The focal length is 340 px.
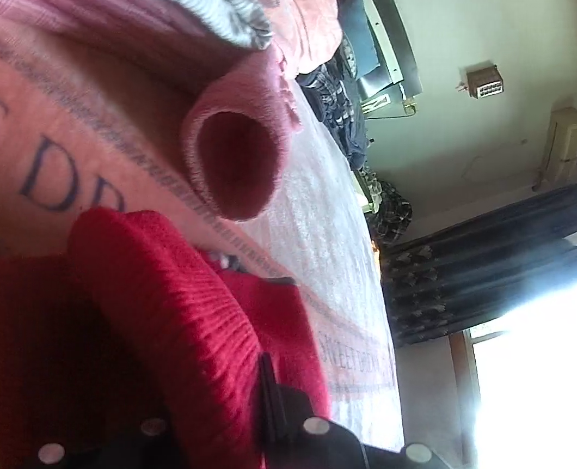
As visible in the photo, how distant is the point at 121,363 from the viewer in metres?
0.117

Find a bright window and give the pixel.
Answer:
(559, 393)

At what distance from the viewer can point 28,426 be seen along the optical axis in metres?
0.077

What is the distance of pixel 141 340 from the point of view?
0.245 feet

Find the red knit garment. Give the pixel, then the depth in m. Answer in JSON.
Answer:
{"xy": [189, 317], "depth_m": 0.078}

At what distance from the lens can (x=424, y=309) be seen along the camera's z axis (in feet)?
8.637

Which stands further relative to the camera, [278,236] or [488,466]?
[488,466]

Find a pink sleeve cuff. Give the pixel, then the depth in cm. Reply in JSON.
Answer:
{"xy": [232, 164], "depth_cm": 24.6}

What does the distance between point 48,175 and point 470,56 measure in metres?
2.165

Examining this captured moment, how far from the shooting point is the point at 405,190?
8.738 feet

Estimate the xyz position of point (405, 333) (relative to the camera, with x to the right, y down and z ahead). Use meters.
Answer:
(1.013, 0.793, 2.607)

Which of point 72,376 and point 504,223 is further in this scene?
point 504,223

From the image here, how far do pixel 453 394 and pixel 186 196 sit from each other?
2.756 meters

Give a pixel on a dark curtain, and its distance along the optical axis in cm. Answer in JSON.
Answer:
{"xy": [499, 257], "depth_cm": 249.4}

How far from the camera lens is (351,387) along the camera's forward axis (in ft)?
1.563

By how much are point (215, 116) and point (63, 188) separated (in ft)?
0.365

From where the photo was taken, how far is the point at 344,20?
1.226 meters

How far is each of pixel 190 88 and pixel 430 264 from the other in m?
2.879

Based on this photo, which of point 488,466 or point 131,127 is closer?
point 131,127

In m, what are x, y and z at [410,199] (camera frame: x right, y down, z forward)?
(1.067, -0.324, 2.779)

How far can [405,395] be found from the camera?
2.399 m
